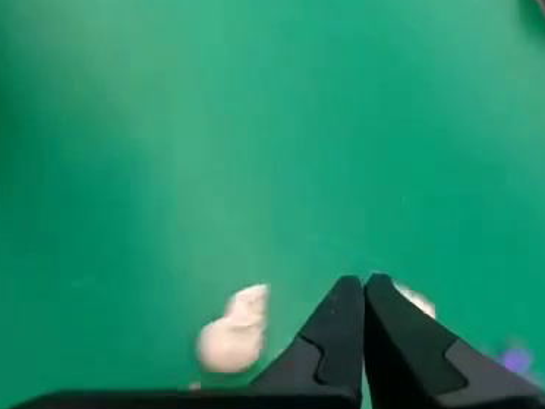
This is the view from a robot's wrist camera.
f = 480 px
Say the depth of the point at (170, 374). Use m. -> 0.174
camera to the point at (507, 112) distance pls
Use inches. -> 9.9
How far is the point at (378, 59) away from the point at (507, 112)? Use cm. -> 7.8
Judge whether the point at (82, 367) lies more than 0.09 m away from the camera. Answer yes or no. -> yes
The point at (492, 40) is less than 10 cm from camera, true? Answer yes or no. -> no
